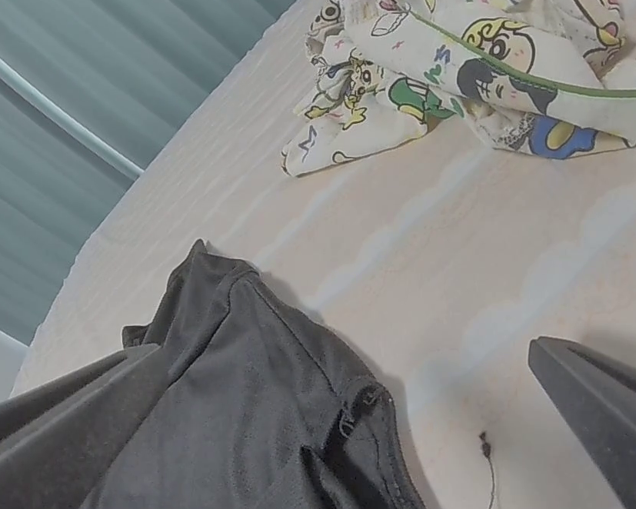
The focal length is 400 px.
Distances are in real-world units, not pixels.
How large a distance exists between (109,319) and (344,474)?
496 millimetres

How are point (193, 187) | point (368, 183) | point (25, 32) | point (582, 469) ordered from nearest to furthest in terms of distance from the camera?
point (582, 469) → point (368, 183) → point (193, 187) → point (25, 32)

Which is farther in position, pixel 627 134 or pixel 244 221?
pixel 244 221

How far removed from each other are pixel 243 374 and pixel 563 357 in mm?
169

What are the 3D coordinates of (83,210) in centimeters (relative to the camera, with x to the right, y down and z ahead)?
(-107.1, -15.6, 168.4)

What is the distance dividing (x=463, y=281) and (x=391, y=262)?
0.043 meters

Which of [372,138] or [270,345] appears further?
[372,138]

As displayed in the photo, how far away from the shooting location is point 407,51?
17.6 cm

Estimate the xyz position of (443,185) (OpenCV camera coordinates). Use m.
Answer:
(0.062, -0.032, 0.188)

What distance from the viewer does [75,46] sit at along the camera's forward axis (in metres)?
1.224

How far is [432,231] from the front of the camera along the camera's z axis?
180 millimetres

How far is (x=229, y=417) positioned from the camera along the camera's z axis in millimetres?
212

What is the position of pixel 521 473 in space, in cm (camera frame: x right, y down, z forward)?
(5.7, 6.7, 10.7)

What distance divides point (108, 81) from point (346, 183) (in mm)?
1483

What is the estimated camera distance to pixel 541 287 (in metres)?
0.128

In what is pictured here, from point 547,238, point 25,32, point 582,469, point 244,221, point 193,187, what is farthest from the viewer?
point 25,32

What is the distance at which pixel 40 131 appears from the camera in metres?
1.412

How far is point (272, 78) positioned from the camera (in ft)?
1.952

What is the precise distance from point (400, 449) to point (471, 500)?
0.099 ft

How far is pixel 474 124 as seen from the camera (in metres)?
0.173

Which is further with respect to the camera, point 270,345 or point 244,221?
point 244,221

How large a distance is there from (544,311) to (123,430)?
124mm

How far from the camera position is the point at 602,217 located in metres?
0.120
